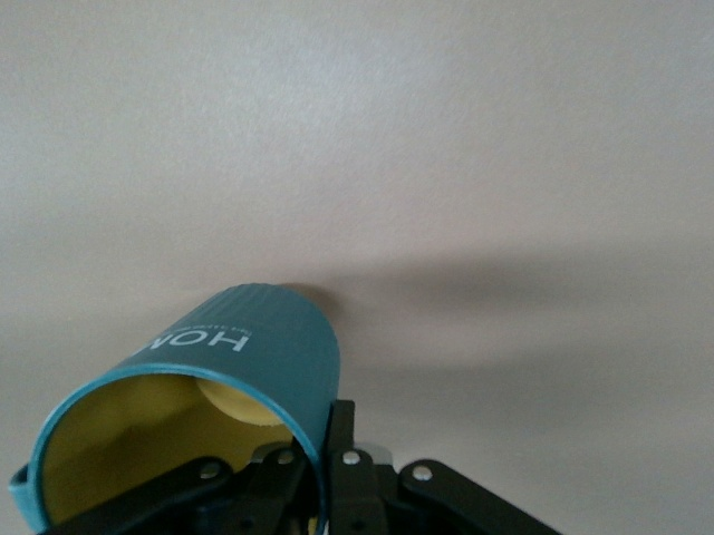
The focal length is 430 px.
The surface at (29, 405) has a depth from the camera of 25.2 cm.
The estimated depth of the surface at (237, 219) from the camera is 22.1 cm.
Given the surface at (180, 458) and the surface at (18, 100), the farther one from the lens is the surface at (18, 100).
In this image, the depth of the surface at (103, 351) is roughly 24.1 cm.
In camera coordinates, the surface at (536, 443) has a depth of 23.2 cm.
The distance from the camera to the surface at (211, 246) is 22.4 cm.
